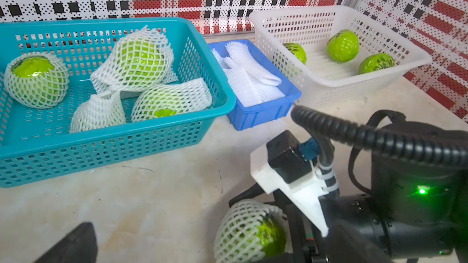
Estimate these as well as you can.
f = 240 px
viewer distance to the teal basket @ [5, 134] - 35.0 cm
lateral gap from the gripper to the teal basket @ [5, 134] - left by 30.2 cm
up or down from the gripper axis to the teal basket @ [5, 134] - down
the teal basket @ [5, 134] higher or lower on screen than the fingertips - higher
